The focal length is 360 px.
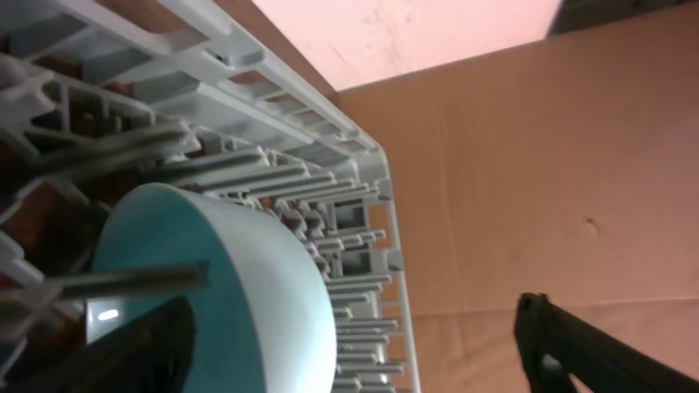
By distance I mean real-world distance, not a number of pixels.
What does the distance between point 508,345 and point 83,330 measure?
54.4 cm

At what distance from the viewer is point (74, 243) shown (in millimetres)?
163

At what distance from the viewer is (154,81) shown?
0.19 m

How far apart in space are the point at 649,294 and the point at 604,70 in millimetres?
326

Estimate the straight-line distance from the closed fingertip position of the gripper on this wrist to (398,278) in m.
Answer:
0.39

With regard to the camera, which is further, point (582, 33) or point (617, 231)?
point (582, 33)

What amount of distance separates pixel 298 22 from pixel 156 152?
361 millimetres

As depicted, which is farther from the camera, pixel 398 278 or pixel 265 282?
pixel 398 278

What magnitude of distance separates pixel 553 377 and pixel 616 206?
53.8 centimetres

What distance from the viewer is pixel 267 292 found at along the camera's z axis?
0.10 metres

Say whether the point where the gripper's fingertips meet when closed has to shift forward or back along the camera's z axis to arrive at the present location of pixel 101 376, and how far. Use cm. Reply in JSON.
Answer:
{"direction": "back", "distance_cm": 3.4}

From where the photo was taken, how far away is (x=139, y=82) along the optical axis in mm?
190

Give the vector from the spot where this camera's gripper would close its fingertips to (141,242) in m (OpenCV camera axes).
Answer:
(-0.084, -0.015, 0.050)

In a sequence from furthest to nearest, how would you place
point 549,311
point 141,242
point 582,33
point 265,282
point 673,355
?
point 582,33
point 673,355
point 141,242
point 265,282
point 549,311

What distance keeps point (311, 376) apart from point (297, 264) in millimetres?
36

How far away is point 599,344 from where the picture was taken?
66 mm

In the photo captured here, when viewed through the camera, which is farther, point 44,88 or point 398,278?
point 398,278

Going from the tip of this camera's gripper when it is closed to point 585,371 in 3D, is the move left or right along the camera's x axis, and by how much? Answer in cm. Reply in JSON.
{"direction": "right", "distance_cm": 4.7}

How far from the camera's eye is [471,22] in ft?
1.61

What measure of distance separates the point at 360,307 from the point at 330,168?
0.19 meters

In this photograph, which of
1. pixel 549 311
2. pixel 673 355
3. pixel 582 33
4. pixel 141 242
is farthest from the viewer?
pixel 582 33

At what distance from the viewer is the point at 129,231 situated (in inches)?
5.64

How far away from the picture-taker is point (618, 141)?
1.665 feet

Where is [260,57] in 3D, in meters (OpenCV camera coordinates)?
(-0.045, -0.073, 0.186)

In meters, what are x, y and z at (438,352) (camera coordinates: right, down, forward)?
(0.147, 0.251, 0.563)

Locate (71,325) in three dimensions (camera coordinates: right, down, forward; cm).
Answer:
(-12.6, 6.0, 16.1)

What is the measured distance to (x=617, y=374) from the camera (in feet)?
0.20
